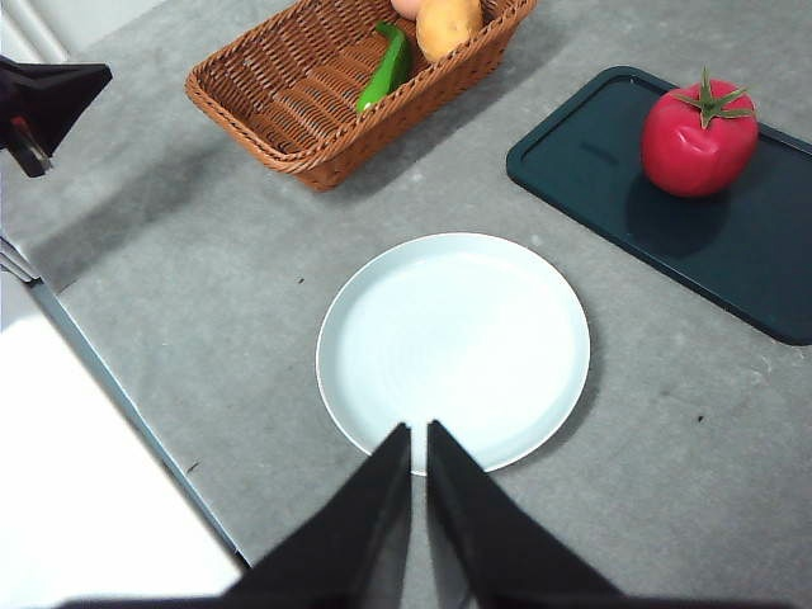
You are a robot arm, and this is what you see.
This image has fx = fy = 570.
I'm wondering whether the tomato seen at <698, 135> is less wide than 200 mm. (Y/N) Y
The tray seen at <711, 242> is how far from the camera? 410 mm
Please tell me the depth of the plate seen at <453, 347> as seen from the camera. 402 mm
